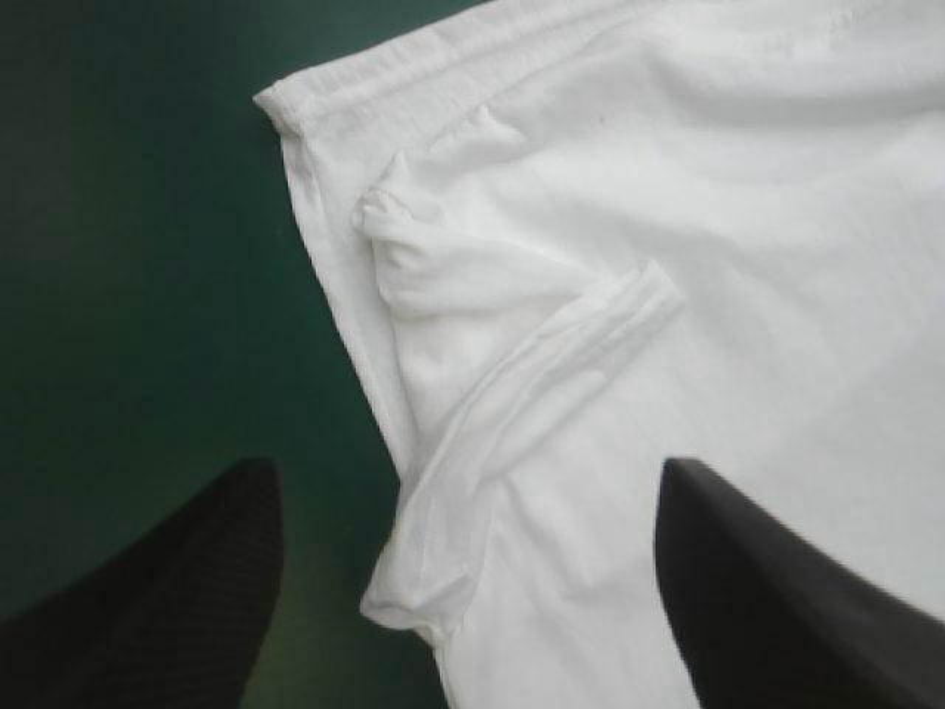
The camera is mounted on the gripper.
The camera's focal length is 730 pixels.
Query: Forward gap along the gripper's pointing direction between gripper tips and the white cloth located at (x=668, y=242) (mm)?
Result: About 195mm, forward only.
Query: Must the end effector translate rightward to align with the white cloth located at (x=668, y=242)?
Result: Yes.
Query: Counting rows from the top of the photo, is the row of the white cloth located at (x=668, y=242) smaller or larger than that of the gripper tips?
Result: The row number is smaller for the white cloth located at (x=668, y=242).
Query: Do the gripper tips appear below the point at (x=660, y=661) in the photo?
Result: No.
